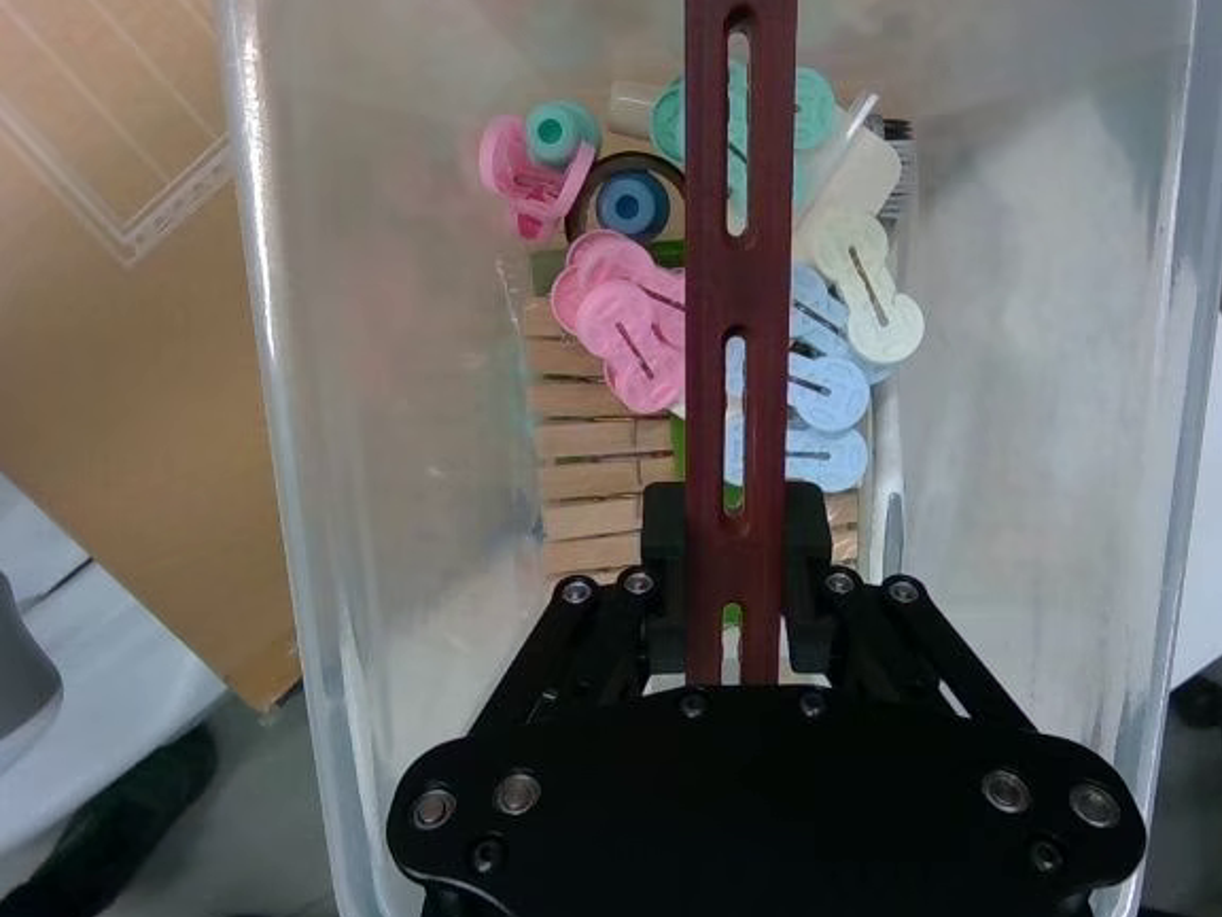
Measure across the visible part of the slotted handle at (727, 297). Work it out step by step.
Actual span ≈ 1.9 cm
Endpoints: (686, 297), (788, 297)
Apparent span = 788 − 686 = 102 px
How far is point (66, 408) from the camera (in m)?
0.437
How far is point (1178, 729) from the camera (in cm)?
112.8
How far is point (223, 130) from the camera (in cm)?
40.8
